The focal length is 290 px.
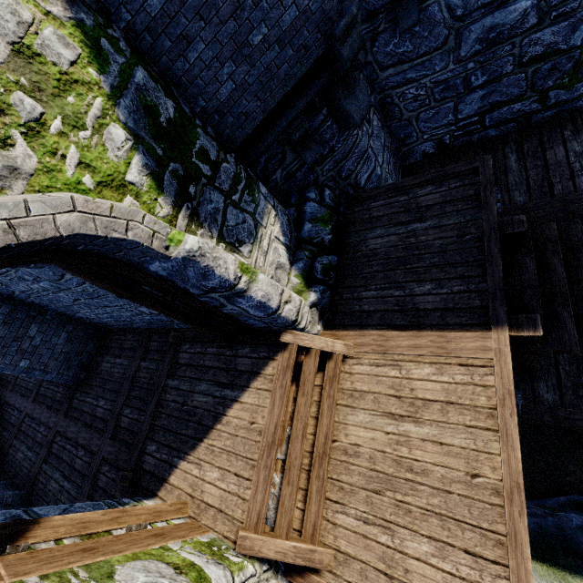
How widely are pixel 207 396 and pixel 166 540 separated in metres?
1.90

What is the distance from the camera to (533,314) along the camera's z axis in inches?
132

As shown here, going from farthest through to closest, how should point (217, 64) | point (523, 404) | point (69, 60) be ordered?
point (523, 404) → point (217, 64) → point (69, 60)

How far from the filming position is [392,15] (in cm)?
521

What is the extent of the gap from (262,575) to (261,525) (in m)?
0.52

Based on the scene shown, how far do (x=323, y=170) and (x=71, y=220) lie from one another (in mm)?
4315

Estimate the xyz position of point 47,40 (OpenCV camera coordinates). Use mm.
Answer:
(-1894, -1951, 2266)

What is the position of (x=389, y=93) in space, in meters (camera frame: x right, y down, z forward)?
(2.15, -4.36, 6.41)

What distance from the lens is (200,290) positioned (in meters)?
3.58

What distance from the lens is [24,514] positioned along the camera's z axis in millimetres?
3332

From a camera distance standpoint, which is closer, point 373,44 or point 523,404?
point 523,404

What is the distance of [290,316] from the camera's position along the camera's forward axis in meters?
4.21

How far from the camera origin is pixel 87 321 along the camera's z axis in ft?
28.8

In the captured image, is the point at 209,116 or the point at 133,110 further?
the point at 209,116

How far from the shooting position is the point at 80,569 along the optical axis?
260 centimetres

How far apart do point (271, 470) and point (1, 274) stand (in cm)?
630

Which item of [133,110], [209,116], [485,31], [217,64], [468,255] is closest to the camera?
[133,110]

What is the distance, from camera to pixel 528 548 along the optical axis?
2615mm

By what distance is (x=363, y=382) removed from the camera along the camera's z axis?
411 cm

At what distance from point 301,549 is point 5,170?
4.61 m

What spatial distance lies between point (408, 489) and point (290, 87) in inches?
204

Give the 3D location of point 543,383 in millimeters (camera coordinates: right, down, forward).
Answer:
(3956, 1452, 4578)

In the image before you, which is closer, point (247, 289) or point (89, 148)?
point (89, 148)
